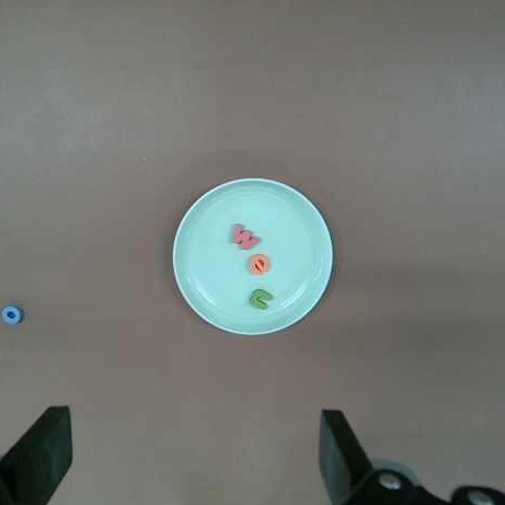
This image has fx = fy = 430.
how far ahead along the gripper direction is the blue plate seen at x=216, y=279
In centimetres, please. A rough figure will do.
39
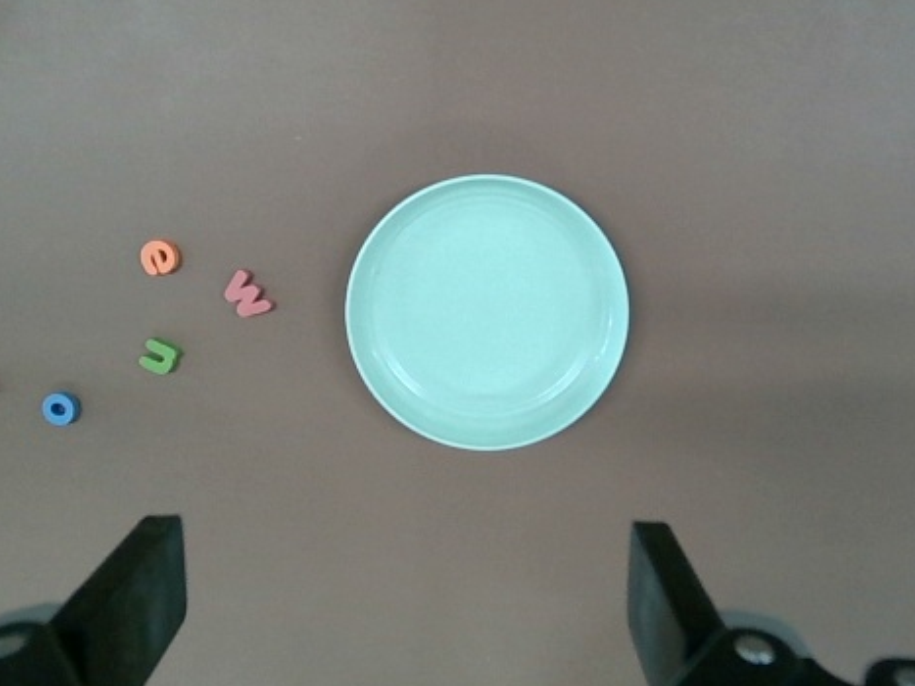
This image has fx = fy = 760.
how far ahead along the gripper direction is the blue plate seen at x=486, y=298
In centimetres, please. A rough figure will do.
39
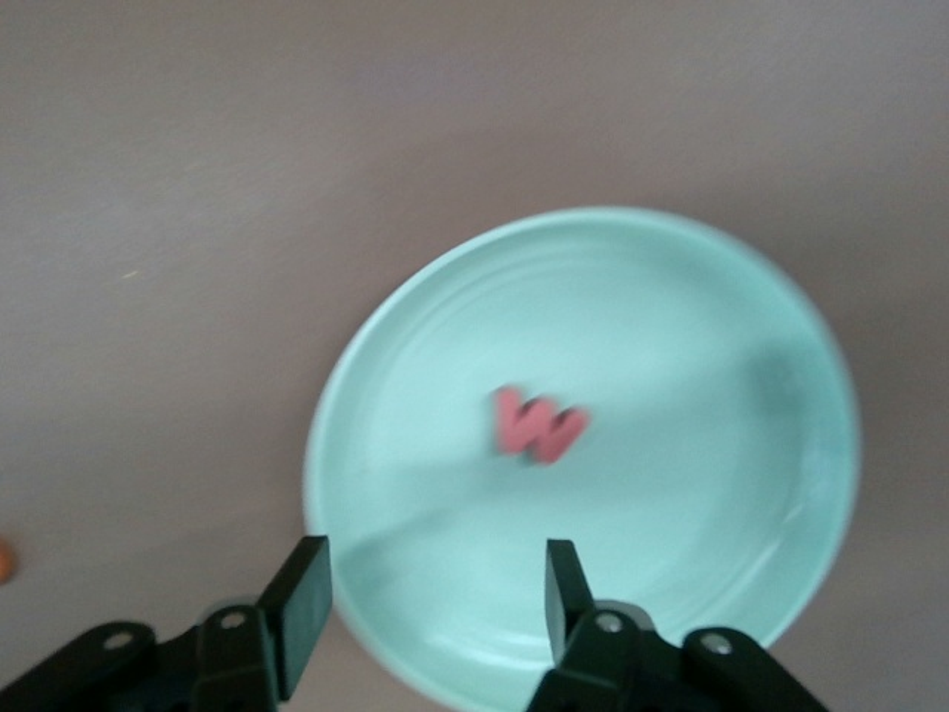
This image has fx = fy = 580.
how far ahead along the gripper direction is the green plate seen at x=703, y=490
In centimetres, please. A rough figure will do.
6
